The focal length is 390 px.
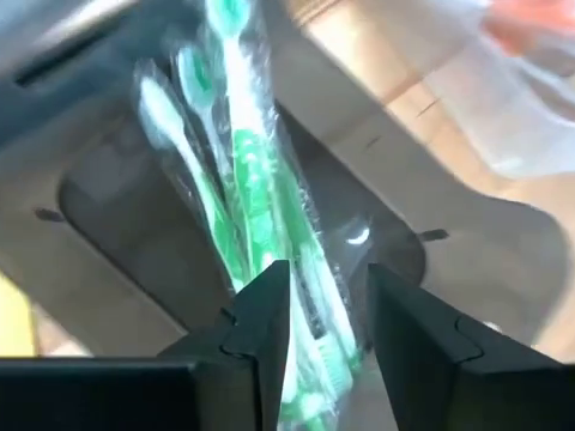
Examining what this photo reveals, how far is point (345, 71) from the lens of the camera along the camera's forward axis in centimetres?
22.2

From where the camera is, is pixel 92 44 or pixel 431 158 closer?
pixel 92 44

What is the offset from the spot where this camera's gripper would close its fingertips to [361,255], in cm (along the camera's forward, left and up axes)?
(9.9, -2.8, -0.2)

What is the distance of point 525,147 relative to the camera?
22.0 cm

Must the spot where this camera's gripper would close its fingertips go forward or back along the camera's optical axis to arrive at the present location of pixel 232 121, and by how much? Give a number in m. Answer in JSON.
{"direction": "forward", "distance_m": 0.051}

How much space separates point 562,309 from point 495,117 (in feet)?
0.404

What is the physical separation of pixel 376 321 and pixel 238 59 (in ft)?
0.400

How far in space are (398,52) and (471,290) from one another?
14.6 cm

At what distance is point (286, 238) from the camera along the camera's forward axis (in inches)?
6.32

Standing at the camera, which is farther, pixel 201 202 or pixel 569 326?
pixel 569 326

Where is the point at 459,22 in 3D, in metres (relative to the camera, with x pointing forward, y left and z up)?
(0.222, -0.100, 0.112)

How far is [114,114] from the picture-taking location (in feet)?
0.626

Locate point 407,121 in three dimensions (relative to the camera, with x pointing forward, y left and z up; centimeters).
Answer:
(22.6, -7.0, 5.5)

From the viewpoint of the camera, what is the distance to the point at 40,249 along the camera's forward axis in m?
0.179

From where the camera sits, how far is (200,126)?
0.586 ft

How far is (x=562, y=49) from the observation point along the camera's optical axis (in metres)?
0.216

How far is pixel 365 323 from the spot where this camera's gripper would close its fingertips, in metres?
0.105

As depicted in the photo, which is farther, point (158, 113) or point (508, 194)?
point (508, 194)

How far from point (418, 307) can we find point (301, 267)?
91 millimetres

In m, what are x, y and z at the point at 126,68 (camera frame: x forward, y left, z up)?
(0.187, 0.077, 0.070)

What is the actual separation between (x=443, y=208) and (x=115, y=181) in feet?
0.581

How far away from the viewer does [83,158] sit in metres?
0.186

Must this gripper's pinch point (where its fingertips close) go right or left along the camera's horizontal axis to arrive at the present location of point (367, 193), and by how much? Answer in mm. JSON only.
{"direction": "right", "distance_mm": 32}

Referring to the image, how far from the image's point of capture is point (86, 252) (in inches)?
7.19

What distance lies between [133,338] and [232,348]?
0.462ft
